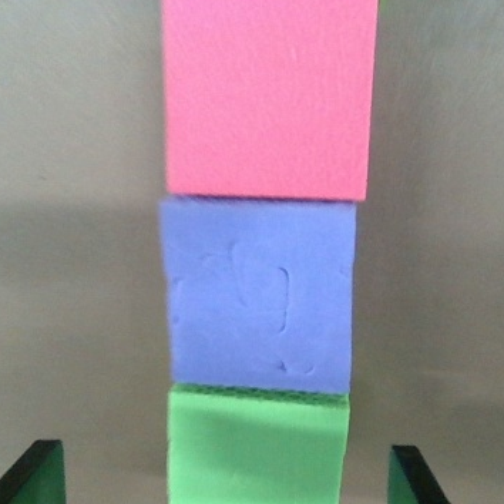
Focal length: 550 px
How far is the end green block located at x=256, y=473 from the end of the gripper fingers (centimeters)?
1.9
